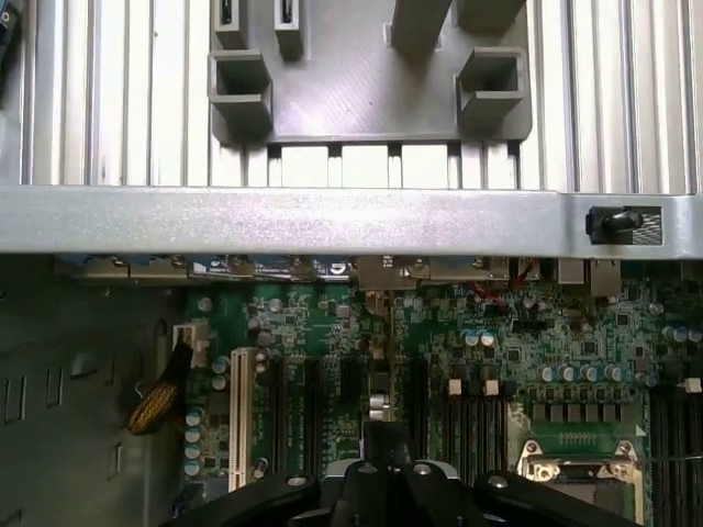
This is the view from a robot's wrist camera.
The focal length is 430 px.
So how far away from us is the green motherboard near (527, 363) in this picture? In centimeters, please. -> Roughly 25.5 centimeters.
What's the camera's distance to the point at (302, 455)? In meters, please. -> Roughly 0.250 meters.
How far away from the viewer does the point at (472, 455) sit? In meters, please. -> Roughly 0.250 meters.
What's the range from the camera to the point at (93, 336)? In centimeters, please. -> Roughly 17.3 centimeters.
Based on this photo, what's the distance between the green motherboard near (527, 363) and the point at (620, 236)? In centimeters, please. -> Roughly 16.5 centimeters.
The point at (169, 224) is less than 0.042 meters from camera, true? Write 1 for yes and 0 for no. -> 0
